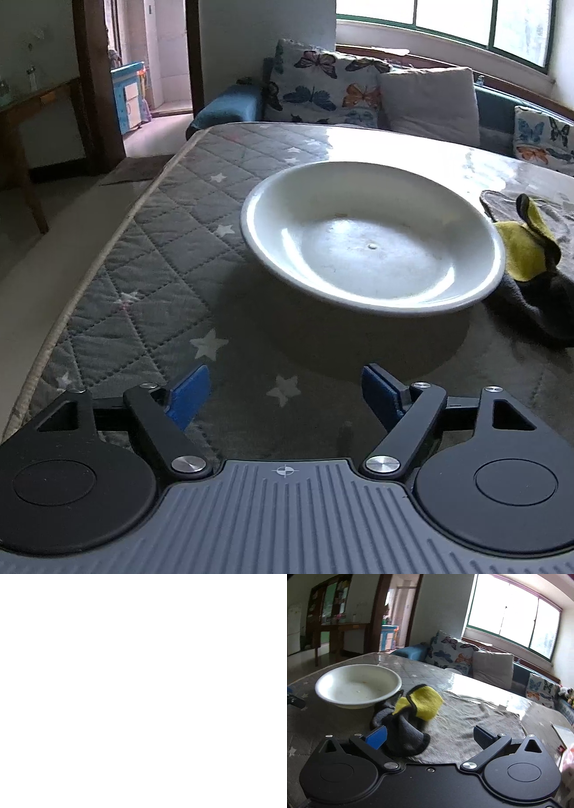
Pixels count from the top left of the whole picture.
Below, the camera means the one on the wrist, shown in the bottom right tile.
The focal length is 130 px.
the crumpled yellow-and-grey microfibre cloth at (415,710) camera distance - 9.2 inches.
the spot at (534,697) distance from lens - 54.6 inches.
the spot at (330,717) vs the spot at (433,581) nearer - The spot at (330,717).
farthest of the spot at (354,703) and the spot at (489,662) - The spot at (489,662).
